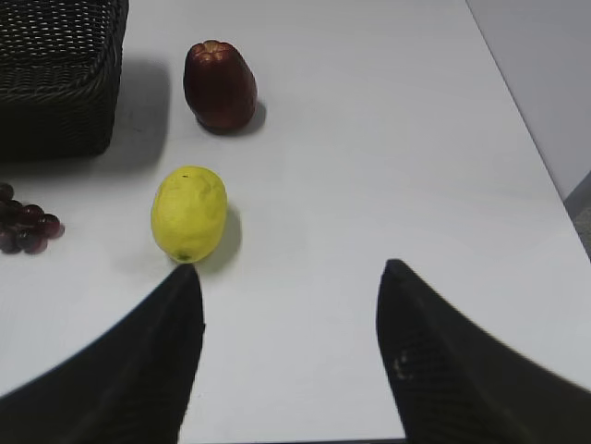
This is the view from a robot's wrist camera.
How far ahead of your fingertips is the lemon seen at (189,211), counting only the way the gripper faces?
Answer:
17.9 cm.
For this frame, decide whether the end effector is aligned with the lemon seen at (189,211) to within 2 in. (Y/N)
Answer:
N.
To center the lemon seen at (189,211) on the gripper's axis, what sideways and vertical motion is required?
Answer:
Left by 6.7 cm / down by 5.7 cm.
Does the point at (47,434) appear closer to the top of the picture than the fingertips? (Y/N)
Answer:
N.
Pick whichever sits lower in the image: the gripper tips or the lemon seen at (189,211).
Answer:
The gripper tips.
